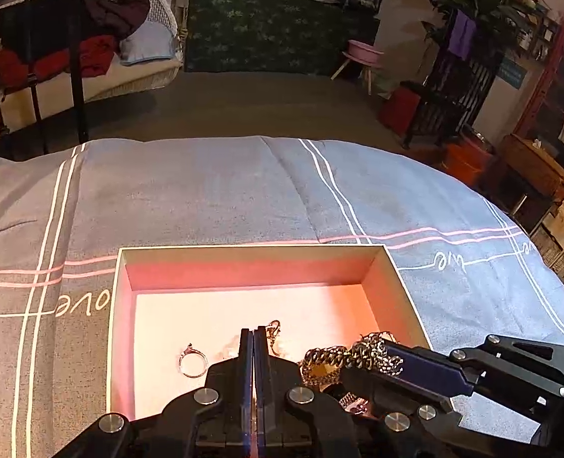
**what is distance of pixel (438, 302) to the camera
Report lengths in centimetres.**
27.2 cm, roughly.

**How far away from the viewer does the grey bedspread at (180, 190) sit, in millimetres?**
It's about 304 mm away.

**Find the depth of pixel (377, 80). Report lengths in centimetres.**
Somewhere near 270.7 cm.

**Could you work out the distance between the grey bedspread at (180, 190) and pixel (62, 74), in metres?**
I'd say 1.170 m.

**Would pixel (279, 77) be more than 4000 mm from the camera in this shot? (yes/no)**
No

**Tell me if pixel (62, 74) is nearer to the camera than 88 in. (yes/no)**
Yes

